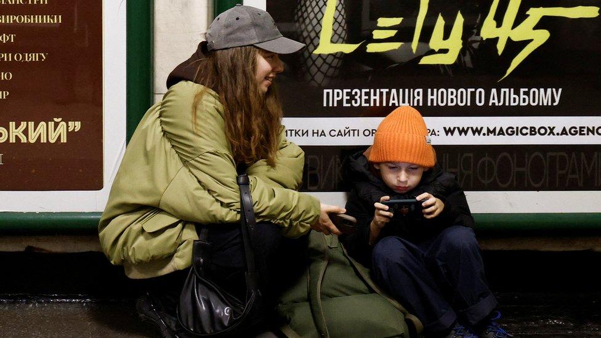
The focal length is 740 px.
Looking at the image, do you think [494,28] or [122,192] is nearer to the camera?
[122,192]

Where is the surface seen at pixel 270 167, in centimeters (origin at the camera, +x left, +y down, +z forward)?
(12, -1, 308)

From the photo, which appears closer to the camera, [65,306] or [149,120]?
[149,120]

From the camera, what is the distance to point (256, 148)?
304cm

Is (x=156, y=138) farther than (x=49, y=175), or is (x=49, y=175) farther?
(x=49, y=175)

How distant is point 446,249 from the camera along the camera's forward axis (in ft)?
10.1

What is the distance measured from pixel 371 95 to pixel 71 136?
5.02 ft

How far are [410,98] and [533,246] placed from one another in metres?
1.03

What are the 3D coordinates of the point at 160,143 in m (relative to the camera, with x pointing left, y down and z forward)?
(0.55, -0.10, 2.92)

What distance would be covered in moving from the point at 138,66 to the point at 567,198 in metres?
2.28

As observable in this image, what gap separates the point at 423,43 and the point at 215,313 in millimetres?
1768

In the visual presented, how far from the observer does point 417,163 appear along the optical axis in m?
3.18

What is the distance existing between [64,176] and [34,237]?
1.25 ft

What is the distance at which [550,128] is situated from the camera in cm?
377

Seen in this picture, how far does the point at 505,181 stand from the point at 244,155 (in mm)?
1502

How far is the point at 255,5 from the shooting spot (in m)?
3.67

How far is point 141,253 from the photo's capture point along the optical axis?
2.88 meters

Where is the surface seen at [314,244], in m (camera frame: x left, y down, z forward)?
(-0.06, 0.34, 3.31)

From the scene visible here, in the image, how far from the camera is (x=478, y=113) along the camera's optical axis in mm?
3758

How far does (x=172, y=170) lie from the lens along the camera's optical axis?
2.88m

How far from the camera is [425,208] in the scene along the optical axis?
3.09 metres
